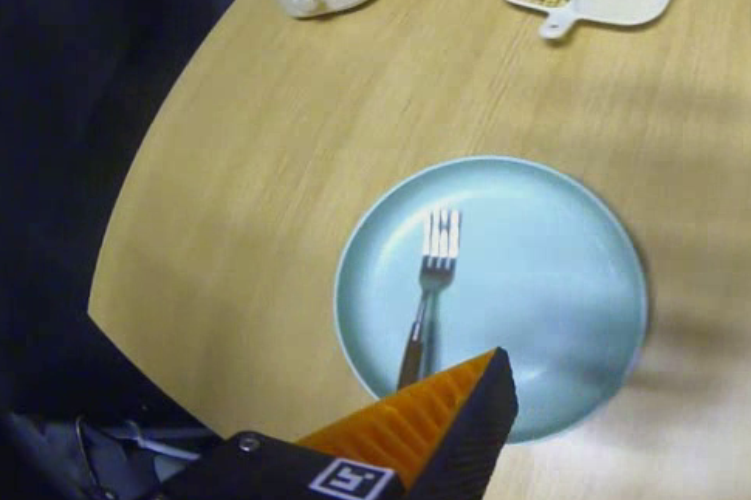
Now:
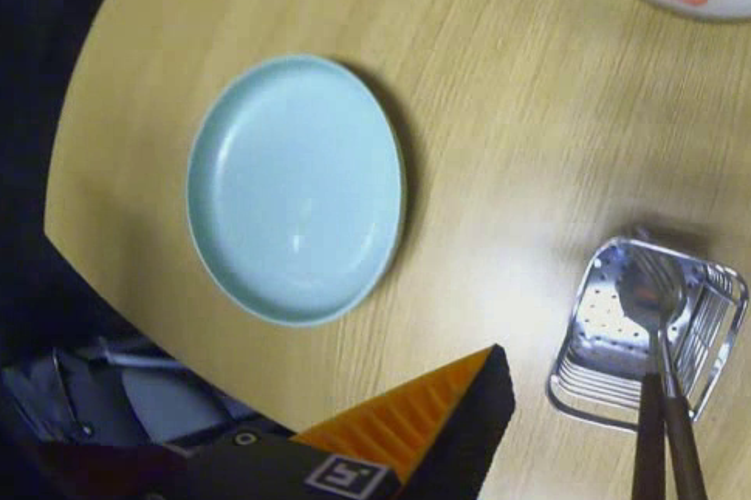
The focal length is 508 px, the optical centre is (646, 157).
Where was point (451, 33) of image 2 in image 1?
[655, 140]
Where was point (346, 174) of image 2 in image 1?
[555, 282]
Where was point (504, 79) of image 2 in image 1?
[718, 185]
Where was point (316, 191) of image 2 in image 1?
[516, 301]
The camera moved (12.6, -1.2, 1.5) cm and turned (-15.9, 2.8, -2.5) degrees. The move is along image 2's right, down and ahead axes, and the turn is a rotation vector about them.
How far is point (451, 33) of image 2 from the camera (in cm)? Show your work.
Same point in image 1: (655, 140)
Lens distortion: too large to triangulate
Depth ≈ 32.1 cm
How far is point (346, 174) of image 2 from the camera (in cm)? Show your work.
Same point in image 1: (555, 282)
Lens distortion: too large to triangulate
Depth ≈ 29.4 cm
